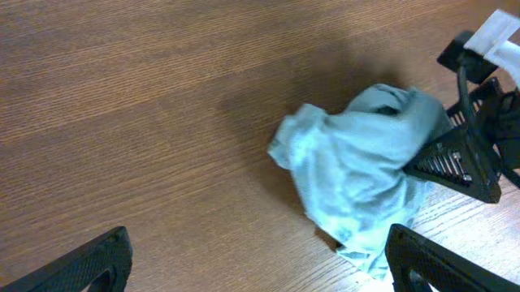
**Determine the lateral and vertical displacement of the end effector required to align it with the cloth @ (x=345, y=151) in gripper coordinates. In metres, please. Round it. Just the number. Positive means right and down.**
[0.08, 0.04]

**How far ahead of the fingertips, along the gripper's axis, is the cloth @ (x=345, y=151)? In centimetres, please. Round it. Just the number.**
15

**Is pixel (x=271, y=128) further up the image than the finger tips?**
yes

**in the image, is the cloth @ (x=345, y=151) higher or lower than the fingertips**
higher

